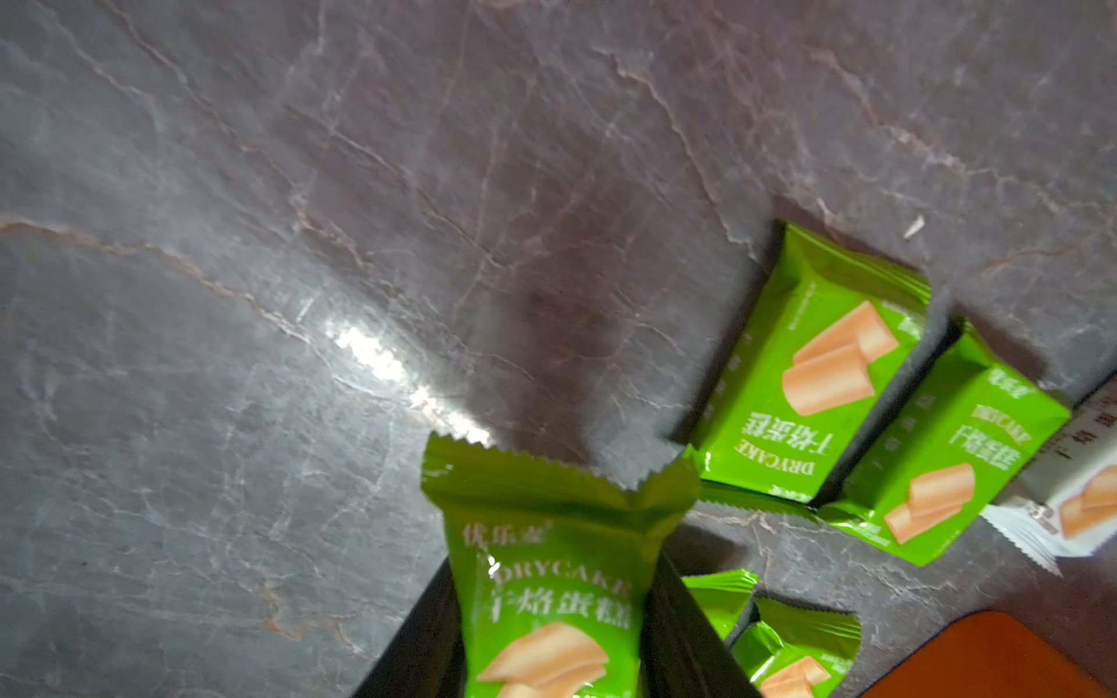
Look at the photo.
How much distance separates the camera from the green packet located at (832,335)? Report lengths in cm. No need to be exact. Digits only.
11
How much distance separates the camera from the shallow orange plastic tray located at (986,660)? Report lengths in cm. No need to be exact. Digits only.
17
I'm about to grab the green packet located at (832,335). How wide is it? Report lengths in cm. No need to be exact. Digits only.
4
